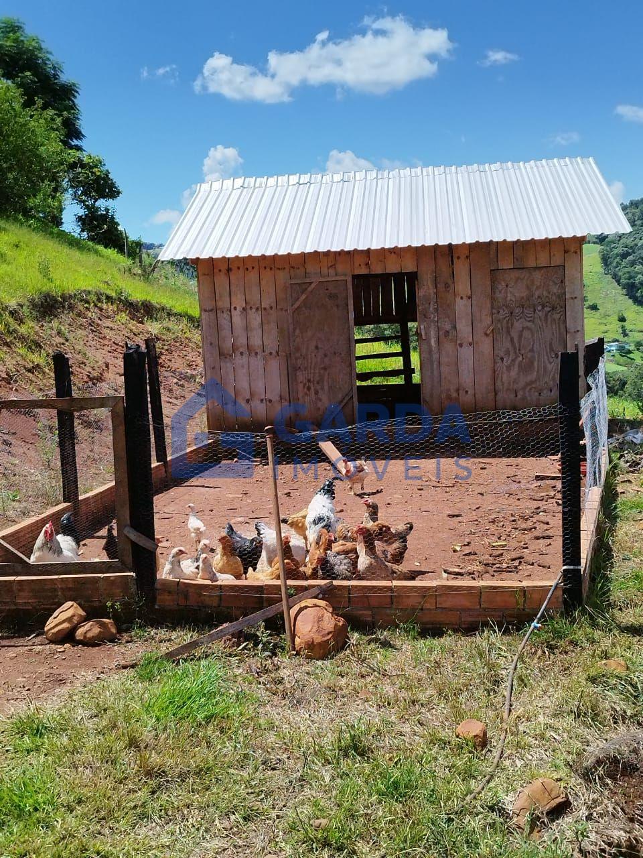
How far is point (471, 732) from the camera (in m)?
3.52
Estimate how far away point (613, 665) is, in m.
4.09
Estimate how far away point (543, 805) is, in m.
3.05
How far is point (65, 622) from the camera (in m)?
4.93
